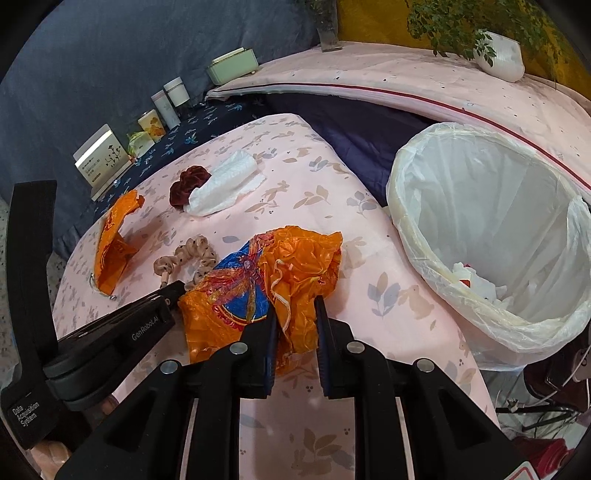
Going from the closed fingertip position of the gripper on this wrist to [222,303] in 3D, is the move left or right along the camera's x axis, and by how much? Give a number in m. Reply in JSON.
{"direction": "left", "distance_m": 0.041}

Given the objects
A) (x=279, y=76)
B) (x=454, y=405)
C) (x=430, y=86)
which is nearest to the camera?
(x=454, y=405)

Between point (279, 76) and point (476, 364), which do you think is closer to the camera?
point (476, 364)

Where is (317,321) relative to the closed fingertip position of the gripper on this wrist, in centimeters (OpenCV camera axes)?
(0.8, -0.5, -3.3)

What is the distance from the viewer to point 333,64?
1.540 ft

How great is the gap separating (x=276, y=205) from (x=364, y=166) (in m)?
0.544

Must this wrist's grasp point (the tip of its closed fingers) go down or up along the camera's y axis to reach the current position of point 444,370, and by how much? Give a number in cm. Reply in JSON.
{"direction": "down", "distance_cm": 3.3}

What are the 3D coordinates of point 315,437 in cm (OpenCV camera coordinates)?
(1.1, 11.0, 10.0)

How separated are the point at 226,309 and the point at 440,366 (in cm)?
12.6

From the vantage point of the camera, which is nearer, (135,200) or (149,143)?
(135,200)

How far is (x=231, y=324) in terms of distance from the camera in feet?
0.363

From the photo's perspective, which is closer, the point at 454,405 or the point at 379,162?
the point at 454,405

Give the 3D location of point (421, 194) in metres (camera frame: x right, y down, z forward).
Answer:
(0.146, -0.063, 0.235)

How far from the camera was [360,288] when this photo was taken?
0.478ft

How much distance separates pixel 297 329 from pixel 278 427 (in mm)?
72

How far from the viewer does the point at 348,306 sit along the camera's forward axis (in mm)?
142

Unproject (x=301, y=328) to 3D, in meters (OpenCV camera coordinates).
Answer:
(0.002, 0.038, 0.103)

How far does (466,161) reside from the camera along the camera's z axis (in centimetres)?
22.4

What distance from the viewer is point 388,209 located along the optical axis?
0.184m

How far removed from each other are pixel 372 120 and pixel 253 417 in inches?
24.27

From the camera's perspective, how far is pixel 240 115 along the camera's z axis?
0.660m

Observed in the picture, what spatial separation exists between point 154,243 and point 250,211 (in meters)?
0.140

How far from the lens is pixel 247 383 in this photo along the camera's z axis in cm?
6.4

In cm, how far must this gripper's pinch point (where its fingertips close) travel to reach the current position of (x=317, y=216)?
9.2

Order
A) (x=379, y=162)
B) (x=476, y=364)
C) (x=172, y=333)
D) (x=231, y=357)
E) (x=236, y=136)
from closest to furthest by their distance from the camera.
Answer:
1. (x=231, y=357)
2. (x=476, y=364)
3. (x=172, y=333)
4. (x=236, y=136)
5. (x=379, y=162)

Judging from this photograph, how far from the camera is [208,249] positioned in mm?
204

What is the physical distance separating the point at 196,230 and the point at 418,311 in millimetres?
225
